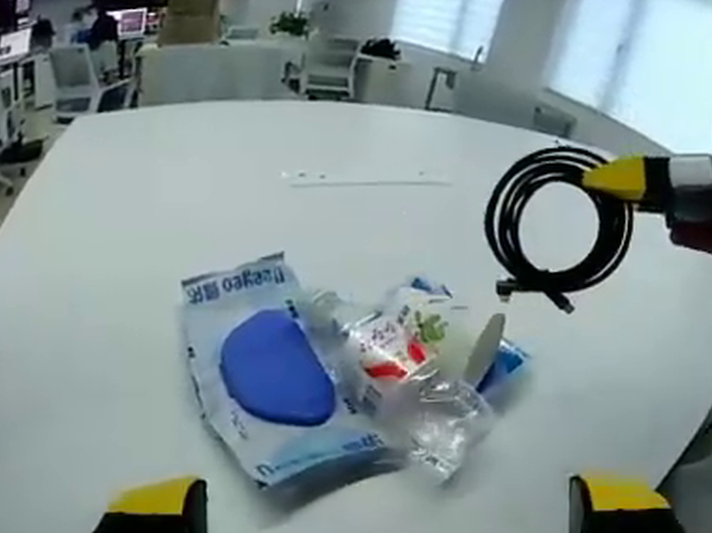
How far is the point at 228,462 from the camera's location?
224 mm

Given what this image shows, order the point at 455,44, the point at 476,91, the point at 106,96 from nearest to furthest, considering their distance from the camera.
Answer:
1. the point at 476,91
2. the point at 106,96
3. the point at 455,44

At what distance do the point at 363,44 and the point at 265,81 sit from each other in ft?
8.360

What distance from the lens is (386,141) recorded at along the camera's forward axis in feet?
2.809

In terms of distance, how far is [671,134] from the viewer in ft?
6.050

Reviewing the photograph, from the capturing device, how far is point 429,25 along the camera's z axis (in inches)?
143.17

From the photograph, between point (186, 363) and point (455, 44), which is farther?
point (455, 44)

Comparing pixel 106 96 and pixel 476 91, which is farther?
pixel 106 96

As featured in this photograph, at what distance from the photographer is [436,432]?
0.777ft

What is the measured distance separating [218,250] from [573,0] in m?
3.224

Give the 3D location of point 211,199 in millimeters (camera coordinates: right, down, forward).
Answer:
(-195, -93, 507)

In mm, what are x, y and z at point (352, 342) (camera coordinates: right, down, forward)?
(-3, 51, 262)

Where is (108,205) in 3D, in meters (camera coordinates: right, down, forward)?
(-0.339, -0.092, 0.464)

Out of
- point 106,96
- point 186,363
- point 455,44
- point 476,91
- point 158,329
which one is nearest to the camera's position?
point 186,363

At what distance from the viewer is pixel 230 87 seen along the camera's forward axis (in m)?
1.080

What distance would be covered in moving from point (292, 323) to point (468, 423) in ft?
0.535

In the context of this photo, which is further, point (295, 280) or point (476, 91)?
point (476, 91)

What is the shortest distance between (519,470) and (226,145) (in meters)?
0.683

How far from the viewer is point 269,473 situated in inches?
7.95

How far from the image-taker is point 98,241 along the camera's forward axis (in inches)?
15.56

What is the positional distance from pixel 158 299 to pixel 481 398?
0.290 m

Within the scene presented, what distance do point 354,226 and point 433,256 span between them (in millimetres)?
107

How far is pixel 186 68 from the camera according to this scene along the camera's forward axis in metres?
0.996
